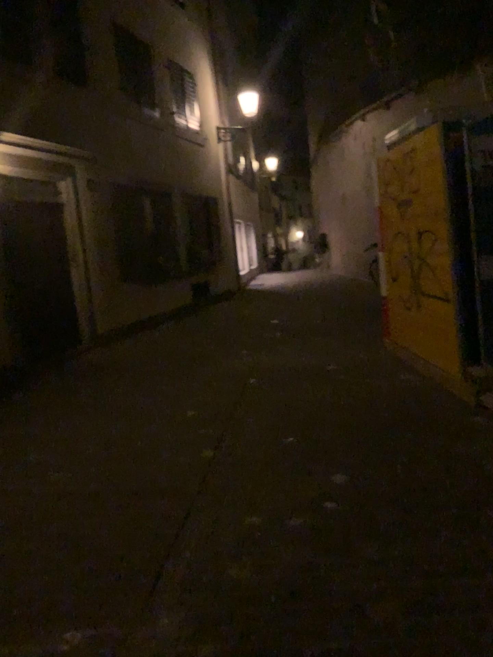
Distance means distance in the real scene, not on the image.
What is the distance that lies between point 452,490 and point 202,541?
4.48 feet

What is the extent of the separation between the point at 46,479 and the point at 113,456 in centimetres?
50

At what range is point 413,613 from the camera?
2111mm

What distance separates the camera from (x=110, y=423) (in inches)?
190

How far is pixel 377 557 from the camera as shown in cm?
250

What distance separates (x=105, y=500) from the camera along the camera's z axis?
3385 mm

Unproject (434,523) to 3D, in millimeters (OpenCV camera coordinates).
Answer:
(921, 988, 2701)

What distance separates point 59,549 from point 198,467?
3.68 ft

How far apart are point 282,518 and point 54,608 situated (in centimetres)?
118

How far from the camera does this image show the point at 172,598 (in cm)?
240

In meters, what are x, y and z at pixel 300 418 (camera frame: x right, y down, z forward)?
(0.45, 0.80, 4.56)

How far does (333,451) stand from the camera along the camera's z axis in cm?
377

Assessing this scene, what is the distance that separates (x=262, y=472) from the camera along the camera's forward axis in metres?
3.58

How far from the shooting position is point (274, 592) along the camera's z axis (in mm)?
2342

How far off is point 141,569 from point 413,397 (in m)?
2.83

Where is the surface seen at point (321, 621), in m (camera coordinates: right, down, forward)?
(0.29, 1.15, 2.13)

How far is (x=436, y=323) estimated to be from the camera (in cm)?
491
